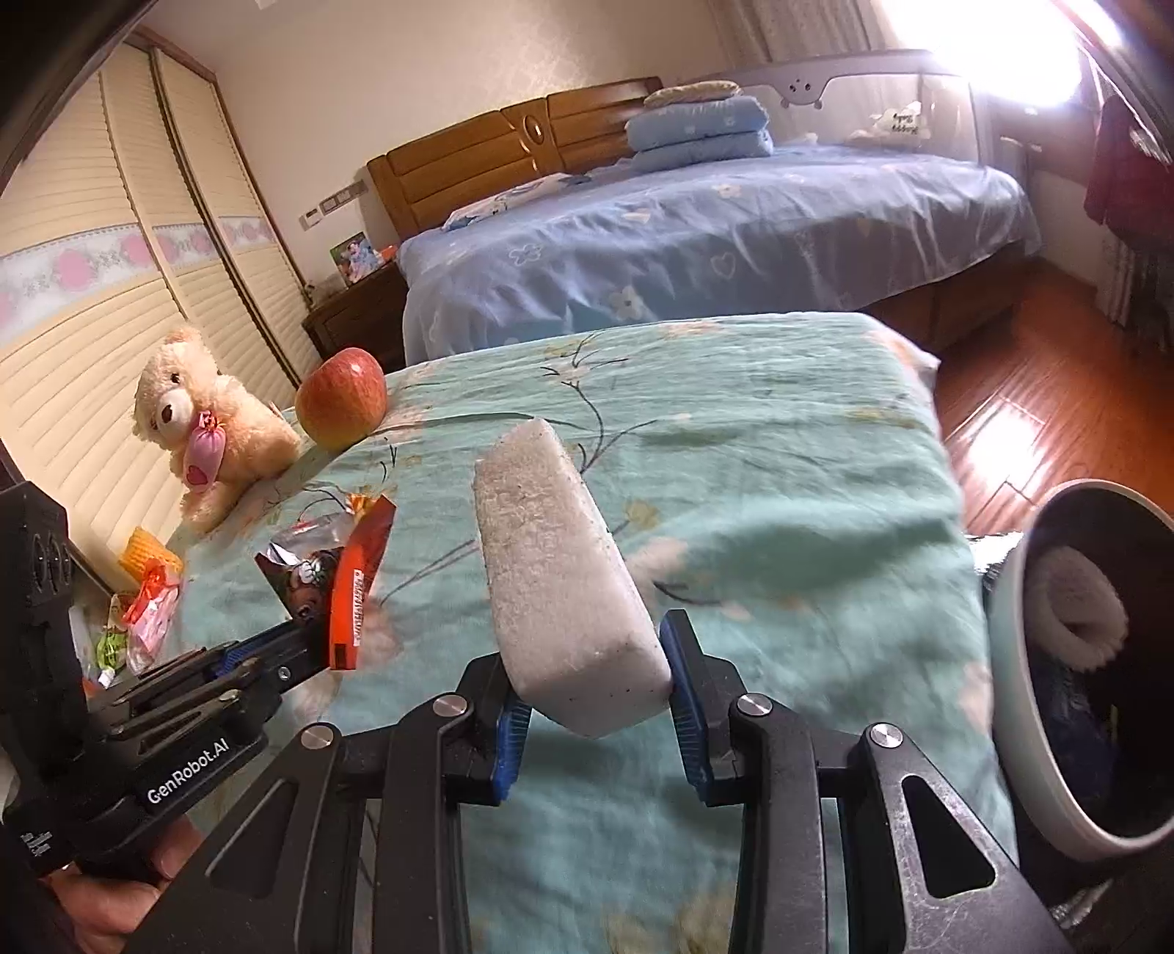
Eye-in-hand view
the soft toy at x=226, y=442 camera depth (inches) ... 14.2
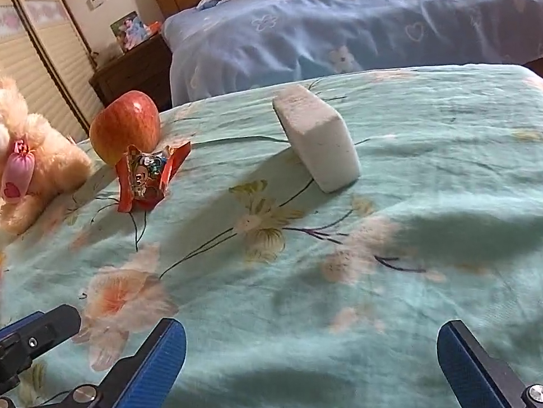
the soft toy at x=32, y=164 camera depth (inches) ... 13.9
